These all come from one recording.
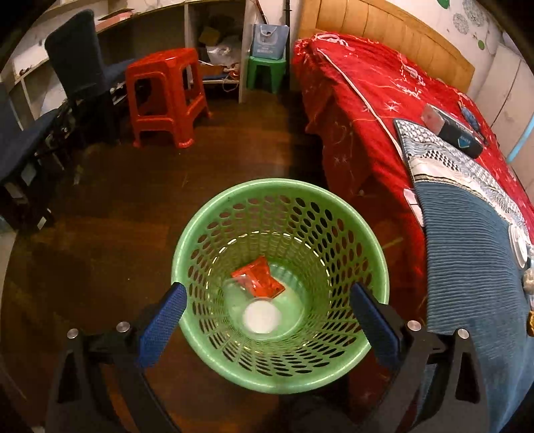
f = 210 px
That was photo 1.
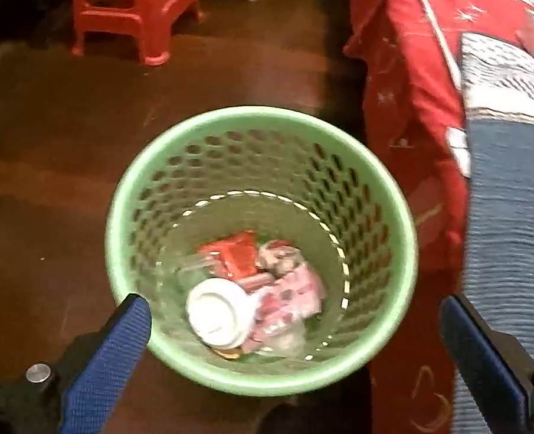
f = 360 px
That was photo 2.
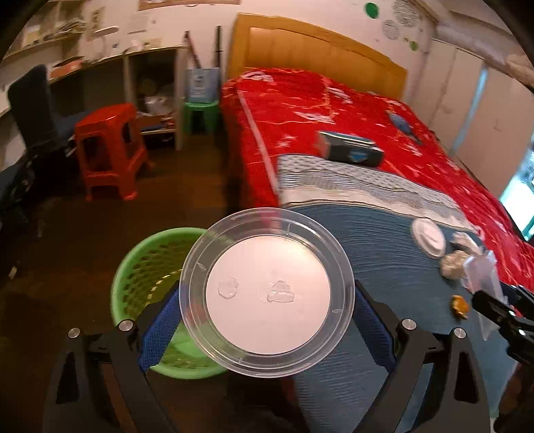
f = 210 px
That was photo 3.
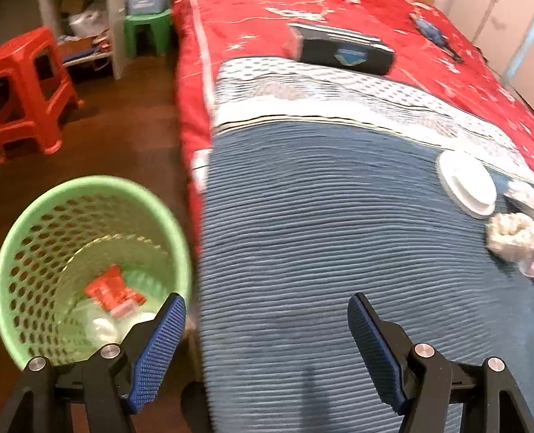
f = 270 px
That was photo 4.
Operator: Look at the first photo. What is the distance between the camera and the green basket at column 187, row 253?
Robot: 22.5 cm
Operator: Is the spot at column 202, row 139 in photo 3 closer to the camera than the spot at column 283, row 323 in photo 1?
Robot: No
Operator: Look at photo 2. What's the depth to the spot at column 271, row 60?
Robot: 107.8 cm
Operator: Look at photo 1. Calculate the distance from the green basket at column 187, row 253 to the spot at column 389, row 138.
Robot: 36.7 cm
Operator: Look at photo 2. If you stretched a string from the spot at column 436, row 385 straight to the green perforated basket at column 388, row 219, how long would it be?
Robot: 15.9 cm
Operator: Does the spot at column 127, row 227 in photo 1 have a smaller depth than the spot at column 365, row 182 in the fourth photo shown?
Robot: No
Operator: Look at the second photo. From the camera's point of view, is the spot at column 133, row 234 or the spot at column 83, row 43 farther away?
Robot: The spot at column 83, row 43
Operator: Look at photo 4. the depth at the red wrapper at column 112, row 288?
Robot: 43.2 cm
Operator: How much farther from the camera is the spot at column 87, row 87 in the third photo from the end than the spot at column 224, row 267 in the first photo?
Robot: 53.9 cm
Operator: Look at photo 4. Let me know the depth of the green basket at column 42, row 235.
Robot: 29.5 cm
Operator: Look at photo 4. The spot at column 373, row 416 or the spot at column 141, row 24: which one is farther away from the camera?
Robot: The spot at column 141, row 24
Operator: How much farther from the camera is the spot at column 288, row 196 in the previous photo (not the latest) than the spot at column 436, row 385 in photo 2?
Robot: 13.7 cm
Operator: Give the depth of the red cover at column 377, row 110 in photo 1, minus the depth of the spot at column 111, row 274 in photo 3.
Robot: -30.9 cm
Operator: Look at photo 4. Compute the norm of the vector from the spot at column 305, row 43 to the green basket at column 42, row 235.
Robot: 47.4 cm
